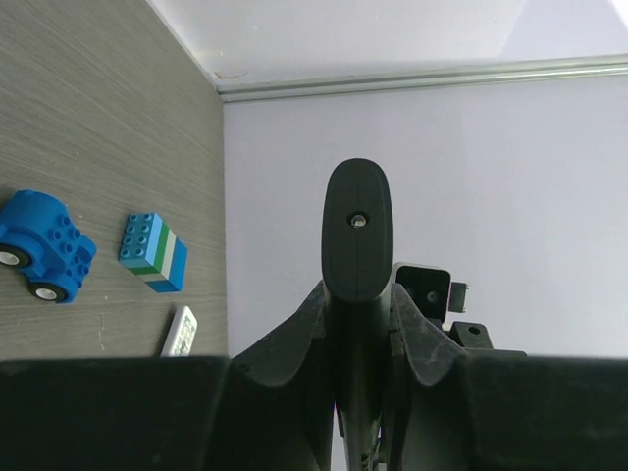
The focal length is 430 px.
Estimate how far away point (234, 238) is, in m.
0.864
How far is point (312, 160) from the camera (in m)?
0.892
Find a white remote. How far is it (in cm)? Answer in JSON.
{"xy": [183, 324], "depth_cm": 58.7}
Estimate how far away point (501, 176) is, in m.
0.879
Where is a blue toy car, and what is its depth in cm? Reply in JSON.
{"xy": [36, 242], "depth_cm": 32.7}
